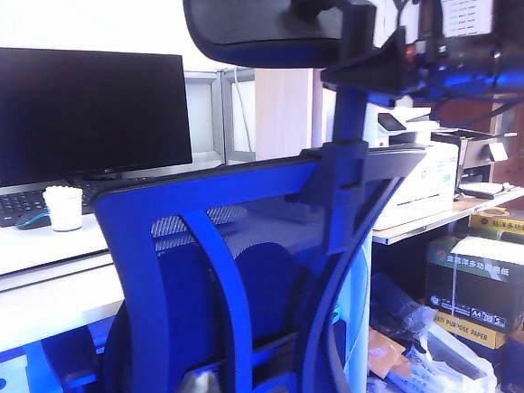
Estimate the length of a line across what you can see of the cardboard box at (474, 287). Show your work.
Actual size ≈ 30.4 cm
Edges: (473, 322), (477, 238)
Apparent size = √((477 − 473)² + (322 − 238)²) = 84 px
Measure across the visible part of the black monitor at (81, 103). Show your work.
Actual size ≈ 30.4 cm
Edges: (76, 50), (90, 174)
Apparent size = √((90 − 76)² + (174 − 50)²) = 125 px
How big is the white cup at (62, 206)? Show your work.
Actual size ≈ 9.3 cm
Edges: (62, 186), (62, 230)
Apparent size = 230 − 186 = 44 px
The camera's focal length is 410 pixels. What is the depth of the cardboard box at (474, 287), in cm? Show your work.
Depth = focal length × actual size / apparent size = 410 × 30.4 / 84 = 148.4 cm
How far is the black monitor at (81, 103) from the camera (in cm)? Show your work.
Depth = focal length × actual size / apparent size = 410 × 30.4 / 125 = 99.7 cm
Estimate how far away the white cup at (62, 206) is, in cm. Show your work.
Depth = focal length × actual size / apparent size = 410 × 9.3 / 44 = 86.7 cm
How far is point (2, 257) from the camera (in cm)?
75.6
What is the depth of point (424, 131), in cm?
117.3
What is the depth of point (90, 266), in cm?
80.1
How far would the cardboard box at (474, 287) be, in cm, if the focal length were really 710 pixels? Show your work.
Depth = focal length × actual size / apparent size = 710 × 30.4 / 84 = 257.0 cm
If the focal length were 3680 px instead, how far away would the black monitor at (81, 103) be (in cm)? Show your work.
Depth = focal length × actual size / apparent size = 3680 × 30.4 / 125 = 895.0 cm
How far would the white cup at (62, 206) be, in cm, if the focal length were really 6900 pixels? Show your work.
Depth = focal length × actual size / apparent size = 6900 × 9.3 / 44 = 1458.4 cm
